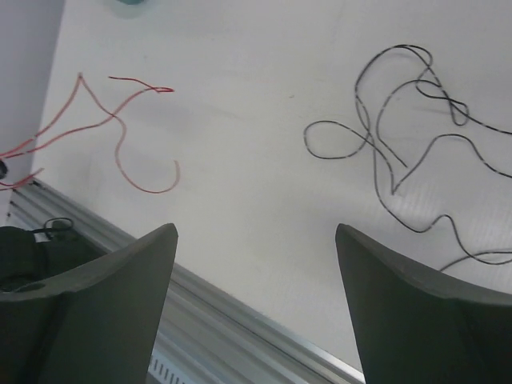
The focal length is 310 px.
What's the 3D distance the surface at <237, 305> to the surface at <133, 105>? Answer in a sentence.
Measured point to point, the surface at <237, 305> and the surface at <133, 105> are 34.5 cm apart.
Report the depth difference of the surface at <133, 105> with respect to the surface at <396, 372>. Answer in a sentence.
From the camera, the surface at <133, 105> is more distant than the surface at <396, 372> by 40.8 cm.
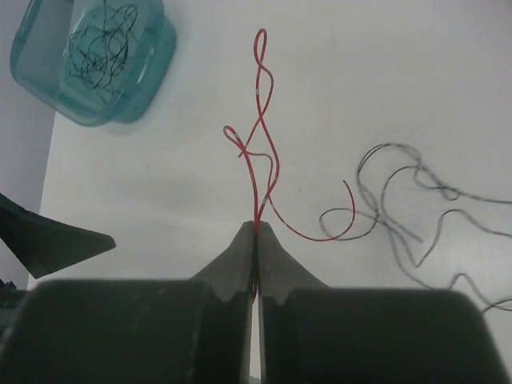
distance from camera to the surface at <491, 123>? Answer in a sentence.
The image puts the surface at <491, 123> at a depth of 32.0 cm.
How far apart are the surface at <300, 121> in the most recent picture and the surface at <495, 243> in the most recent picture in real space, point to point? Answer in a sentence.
The Euclidean distance from the surface at <300, 121> in the most recent picture to the surface at <495, 243> in the most recent picture measures 25.4 cm.
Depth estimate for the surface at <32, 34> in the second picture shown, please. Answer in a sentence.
The surface at <32, 34> in the second picture shown lies at roughly 62.7 cm from the camera.
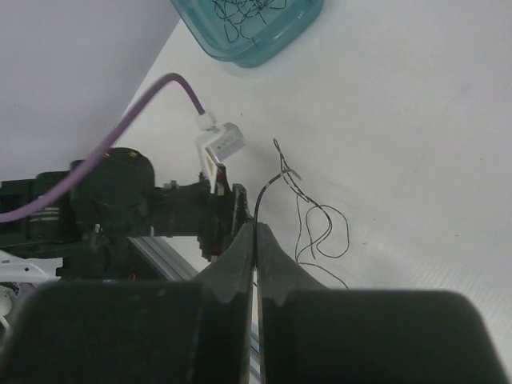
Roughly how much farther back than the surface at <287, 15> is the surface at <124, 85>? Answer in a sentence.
The distance from the camera to the surface at <124, 85> exceeds that to the surface at <287, 15> by 26.0 cm.
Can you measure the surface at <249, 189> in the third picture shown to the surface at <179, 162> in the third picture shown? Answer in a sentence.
The direct distance between the surface at <249, 189> in the third picture shown and the surface at <179, 162> in the third picture shown works out to 16.8 cm.
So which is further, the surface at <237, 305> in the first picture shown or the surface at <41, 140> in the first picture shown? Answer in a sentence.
Of the surface at <237, 305> in the first picture shown and the surface at <41, 140> in the first picture shown, the more remote from the camera is the surface at <41, 140> in the first picture shown.
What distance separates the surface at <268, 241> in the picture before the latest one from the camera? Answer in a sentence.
The surface at <268, 241> in the picture before the latest one lies at roughly 11.6 cm from the camera.
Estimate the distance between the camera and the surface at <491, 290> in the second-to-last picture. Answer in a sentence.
In camera coordinates, the surface at <491, 290> in the second-to-last picture has a depth of 30.3 cm.
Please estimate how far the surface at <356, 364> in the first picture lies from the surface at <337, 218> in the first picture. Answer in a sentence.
The direct distance between the surface at <356, 364> in the first picture and the surface at <337, 218> in the first picture works out to 14.6 cm.
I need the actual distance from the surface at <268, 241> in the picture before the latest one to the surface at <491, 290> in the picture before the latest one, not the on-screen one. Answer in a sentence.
The Euclidean distance from the surface at <268, 241> in the picture before the latest one to the surface at <491, 290> in the picture before the latest one measures 30.2 cm.
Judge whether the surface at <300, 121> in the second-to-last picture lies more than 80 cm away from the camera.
Nope.
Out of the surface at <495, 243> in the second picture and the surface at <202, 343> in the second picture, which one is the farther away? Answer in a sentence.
Of the surface at <495, 243> in the second picture and the surface at <202, 343> in the second picture, the more distant from the viewpoint is the surface at <495, 243> in the second picture.
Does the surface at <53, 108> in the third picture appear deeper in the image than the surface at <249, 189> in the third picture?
Yep.
